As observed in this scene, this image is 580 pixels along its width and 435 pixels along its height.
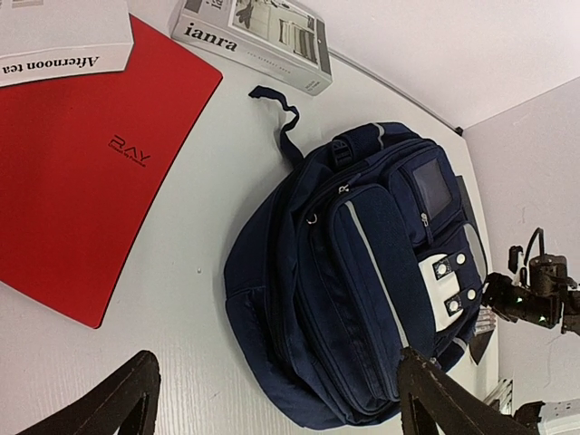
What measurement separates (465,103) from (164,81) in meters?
0.755

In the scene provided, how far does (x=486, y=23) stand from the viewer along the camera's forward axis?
1.420ft

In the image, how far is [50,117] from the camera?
0.214 metres

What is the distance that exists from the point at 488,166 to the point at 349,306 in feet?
2.479

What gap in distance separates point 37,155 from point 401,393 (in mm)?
296

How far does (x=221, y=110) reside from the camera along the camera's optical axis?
0.334 meters

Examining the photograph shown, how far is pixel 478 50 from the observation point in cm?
50.8

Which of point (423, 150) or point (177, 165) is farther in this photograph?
point (423, 150)

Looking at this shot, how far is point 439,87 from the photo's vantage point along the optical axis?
0.645 m

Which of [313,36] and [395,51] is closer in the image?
[313,36]

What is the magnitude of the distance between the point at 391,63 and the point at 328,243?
50.0cm

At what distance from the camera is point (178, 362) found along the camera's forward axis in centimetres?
23.7

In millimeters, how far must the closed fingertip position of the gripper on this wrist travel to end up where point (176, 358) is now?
187

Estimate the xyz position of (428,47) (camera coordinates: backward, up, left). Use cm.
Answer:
(-52.2, 33.6, -29.9)

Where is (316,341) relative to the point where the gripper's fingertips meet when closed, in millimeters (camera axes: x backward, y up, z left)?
(-162, -62, -30)

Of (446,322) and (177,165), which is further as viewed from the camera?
(446,322)

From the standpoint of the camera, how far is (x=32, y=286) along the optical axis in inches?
7.19

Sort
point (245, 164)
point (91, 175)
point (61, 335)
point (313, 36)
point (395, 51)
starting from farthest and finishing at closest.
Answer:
point (395, 51) → point (313, 36) → point (245, 164) → point (91, 175) → point (61, 335)

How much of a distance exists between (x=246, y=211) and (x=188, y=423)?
21.8 centimetres

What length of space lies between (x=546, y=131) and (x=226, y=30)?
0.830 metres

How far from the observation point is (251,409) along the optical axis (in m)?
0.259

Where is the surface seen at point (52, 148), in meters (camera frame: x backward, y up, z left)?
(-0.212, 0.055, 0.199)

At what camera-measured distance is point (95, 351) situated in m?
0.201

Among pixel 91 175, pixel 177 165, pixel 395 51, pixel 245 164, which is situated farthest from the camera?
pixel 395 51

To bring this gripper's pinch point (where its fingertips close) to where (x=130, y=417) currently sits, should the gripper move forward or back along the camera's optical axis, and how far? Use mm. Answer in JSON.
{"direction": "back", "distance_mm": 20}

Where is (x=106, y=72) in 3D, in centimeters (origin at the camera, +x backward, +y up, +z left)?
(-25.2, 13.9, 17.5)

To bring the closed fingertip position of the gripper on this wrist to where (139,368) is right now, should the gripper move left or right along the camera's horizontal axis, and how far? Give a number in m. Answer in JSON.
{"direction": "left", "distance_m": 0.043}
